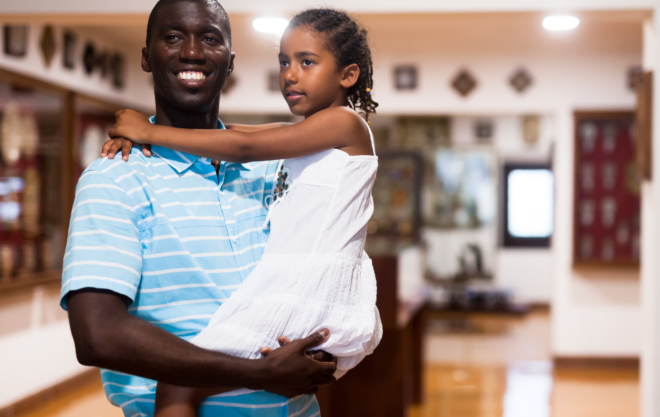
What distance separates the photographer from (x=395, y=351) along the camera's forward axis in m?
4.27

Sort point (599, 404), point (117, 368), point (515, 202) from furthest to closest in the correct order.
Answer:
point (515, 202)
point (599, 404)
point (117, 368)

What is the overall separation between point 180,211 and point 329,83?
54 centimetres

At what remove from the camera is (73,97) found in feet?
17.1

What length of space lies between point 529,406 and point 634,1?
3181 mm

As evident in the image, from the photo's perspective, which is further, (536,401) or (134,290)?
(536,401)

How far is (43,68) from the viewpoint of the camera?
4.87m

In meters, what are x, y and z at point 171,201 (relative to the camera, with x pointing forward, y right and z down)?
(1.17, -0.28, -0.01)

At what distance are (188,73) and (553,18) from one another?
7.85 feet

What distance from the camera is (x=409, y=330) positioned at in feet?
15.5

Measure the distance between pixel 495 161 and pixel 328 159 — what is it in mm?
8004

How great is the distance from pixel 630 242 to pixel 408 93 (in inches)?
97.0

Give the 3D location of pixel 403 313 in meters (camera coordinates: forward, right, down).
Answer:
(4.59, 0.51, 0.72)

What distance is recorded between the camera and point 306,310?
1226 millimetres

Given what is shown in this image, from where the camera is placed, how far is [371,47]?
5.95ft

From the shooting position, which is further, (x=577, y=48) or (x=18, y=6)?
(x=577, y=48)

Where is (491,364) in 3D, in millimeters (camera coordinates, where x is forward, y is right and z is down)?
(6393, 1547, 1499)

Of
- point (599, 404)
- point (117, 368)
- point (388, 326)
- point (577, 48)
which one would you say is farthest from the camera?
point (577, 48)

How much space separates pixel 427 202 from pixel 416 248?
870 mm

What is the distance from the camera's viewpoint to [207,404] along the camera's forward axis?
118cm

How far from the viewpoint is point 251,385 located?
1.10 metres

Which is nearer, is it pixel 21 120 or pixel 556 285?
pixel 21 120

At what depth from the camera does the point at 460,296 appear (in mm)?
8758
